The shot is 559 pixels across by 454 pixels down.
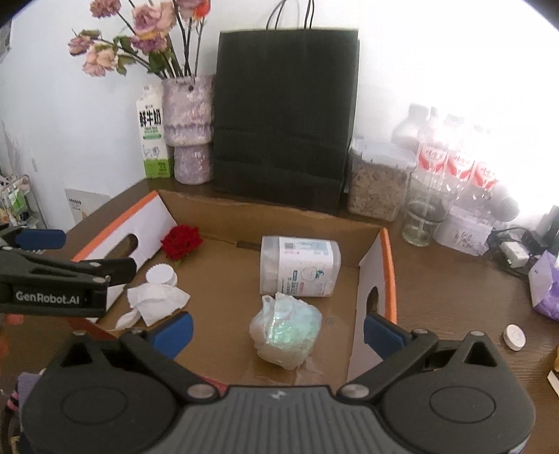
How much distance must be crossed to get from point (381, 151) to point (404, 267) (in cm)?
19.5

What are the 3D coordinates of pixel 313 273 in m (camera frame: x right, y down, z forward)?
(0.035, 0.048, 0.268)

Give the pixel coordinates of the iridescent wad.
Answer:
(286, 331)

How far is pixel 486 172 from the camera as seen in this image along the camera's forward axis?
383mm

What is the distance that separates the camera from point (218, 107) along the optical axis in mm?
446

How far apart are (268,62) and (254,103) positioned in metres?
0.079

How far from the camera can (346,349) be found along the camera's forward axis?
23.9 centimetres

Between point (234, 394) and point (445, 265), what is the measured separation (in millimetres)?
413

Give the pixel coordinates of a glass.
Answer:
(420, 223)

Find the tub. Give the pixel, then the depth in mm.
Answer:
(300,266), 263 mm

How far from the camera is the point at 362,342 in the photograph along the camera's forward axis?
22.2 cm

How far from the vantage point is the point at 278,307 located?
8.38 inches

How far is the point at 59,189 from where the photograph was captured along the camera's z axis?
38.69 inches

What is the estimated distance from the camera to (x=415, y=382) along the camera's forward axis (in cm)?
5.2

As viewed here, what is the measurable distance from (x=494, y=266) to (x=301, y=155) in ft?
1.355

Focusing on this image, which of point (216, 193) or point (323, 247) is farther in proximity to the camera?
point (216, 193)

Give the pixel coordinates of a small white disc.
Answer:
(514, 336)

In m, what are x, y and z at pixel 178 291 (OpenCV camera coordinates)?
(-0.116, 0.072, 0.277)

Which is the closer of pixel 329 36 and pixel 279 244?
pixel 279 244

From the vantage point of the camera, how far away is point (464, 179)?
405 mm
